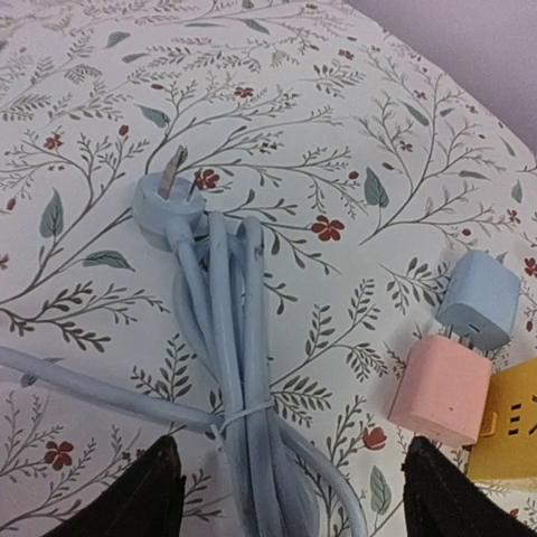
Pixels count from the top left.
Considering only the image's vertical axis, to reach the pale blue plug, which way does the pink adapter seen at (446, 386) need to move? Up.
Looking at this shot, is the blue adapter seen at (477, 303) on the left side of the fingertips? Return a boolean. False
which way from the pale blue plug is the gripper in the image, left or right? Right.
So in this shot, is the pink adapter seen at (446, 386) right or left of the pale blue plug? Right.
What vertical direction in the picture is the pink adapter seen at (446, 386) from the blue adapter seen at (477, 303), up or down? Down.
